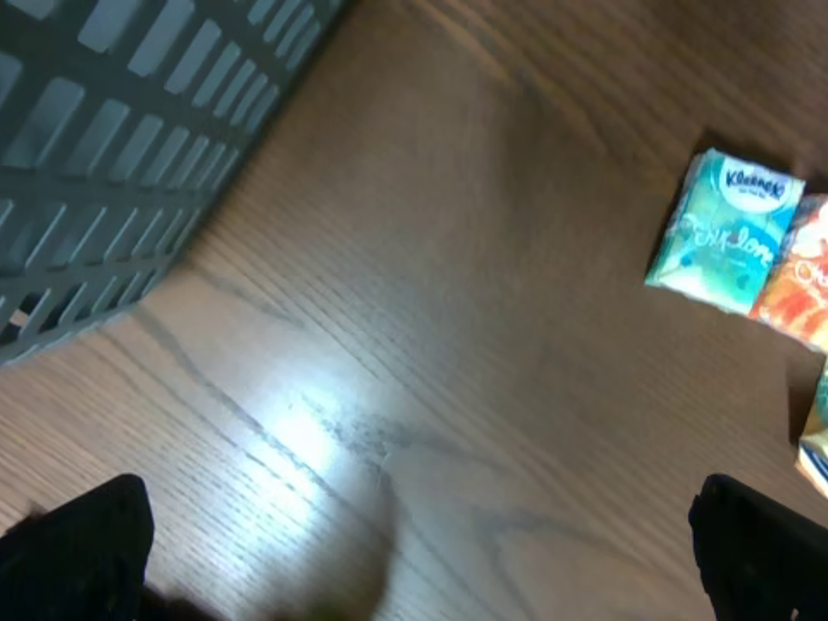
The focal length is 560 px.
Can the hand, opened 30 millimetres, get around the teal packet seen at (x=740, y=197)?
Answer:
no
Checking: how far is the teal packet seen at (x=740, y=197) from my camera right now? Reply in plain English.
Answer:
The estimated depth of the teal packet seen at (x=740, y=197) from the camera is 0.281 metres.
